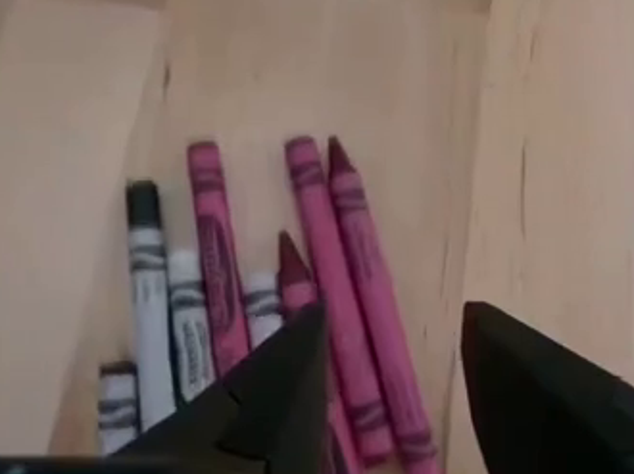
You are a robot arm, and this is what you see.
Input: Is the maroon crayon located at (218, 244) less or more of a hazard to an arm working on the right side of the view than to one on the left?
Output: Less.
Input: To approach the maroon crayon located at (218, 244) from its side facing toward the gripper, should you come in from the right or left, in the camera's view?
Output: Right.
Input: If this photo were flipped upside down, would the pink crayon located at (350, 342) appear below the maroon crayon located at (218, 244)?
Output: No.
